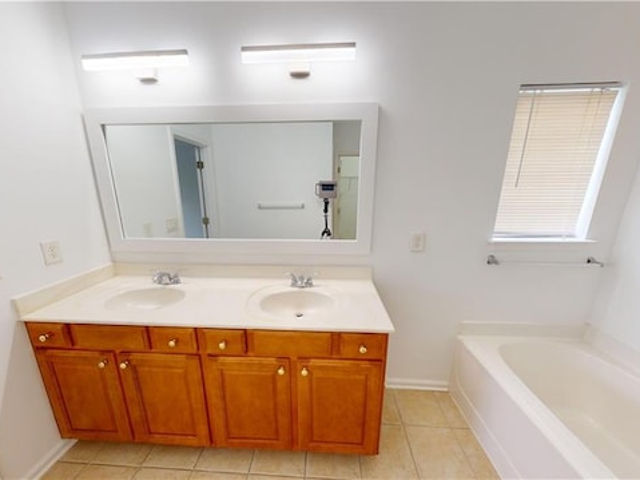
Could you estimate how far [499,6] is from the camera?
140cm

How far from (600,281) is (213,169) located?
2542 mm

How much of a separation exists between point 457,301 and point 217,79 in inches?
80.0

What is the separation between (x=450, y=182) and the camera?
162 centimetres

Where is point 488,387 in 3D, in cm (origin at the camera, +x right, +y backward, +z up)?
(93, -152, -82)

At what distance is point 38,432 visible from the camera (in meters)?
1.33

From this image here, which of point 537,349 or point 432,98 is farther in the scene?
point 537,349

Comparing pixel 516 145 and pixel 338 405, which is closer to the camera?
pixel 338 405

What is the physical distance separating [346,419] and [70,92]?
2.31 metres

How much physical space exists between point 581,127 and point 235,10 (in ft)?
6.76

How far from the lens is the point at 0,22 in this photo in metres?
1.15

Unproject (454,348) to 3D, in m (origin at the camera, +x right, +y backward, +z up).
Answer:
(0.92, -1.87, -0.74)

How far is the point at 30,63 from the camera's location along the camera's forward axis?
127cm

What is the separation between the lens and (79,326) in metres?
1.25

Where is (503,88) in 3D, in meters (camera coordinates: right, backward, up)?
(1.00, -1.49, 0.83)

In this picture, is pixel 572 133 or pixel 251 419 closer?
pixel 251 419

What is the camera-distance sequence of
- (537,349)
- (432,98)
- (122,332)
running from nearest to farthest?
(122,332) < (432,98) < (537,349)

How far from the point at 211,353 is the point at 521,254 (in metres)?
1.89

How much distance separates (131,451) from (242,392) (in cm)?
80

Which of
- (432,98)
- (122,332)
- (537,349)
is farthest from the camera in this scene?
(537,349)

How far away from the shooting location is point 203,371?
129cm

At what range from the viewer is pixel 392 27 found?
56.6 inches

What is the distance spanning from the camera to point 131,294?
1.61 metres
